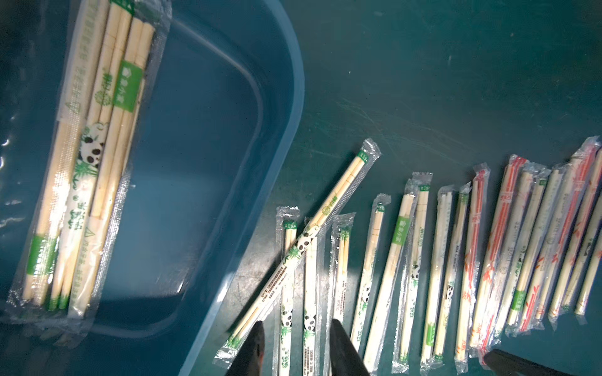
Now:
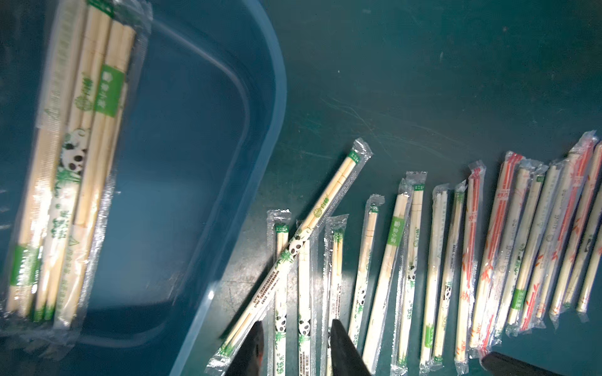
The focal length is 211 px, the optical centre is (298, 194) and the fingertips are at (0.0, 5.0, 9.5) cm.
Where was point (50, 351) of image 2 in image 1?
[65, 339]
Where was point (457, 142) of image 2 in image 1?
[463, 144]
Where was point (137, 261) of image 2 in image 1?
[149, 254]
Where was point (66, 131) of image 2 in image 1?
[85, 125]
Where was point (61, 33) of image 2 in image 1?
[84, 29]
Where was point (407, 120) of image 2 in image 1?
[415, 121]
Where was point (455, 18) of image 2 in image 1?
[464, 23]
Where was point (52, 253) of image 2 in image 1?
[68, 243]
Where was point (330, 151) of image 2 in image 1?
[339, 150]
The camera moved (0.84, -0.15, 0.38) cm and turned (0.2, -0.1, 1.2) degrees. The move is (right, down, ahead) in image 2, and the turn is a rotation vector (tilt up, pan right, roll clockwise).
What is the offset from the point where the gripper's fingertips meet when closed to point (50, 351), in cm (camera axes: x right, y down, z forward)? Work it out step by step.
Same point in image 1: (65, 339)
Lens distortion: small
Corrected for the turn = (65, 339) rotated by (-0.2, 0.1, -1.2) degrees = (68, 345)
Disparity in x = 68 − 50 = 18 px
Pixels from centre = 68 − 298 = -230 px
Depth = (focal length × move right − pixels from centre × move ahead) ÷ disparity = (211 × 0.84 − (-230) × 0.38) ÷ 18 = (177.24 − (-87.4)) ÷ 18 = 264.64 ÷ 18 = 14.7 cm
Right of the camera ≈ -17.4 cm
Down from the camera ≈ 10.3 cm
Offset = (right, down, depth) − fingertips = (-17.4, 10.3, 14.7) − (0.0, 5.0, 9.5) = (-17.4, 5.3, 5.2) cm
Between the fingers? no
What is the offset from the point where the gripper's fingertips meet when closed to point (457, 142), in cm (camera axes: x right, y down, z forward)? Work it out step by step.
Same point in image 1: (463, 144)
Lens distortion: small
Corrected for the turn = (463, 144) rotated by (-0.2, 0.1, -1.2) degrees = (462, 141)
Disparity in x = 462 − 457 = 5 px, too small to triangulate
Depth by eye ≈ 21.2 cm
Right of the camera ≈ 16.1 cm
Down from the camera ≈ -5.0 cm
Offset = (right, down, depth) − fingertips = (16.1, -5.0, 21.2) − (0.0, 5.0, 9.5) = (16.1, -10.0, 11.7) cm
Between the fingers? no
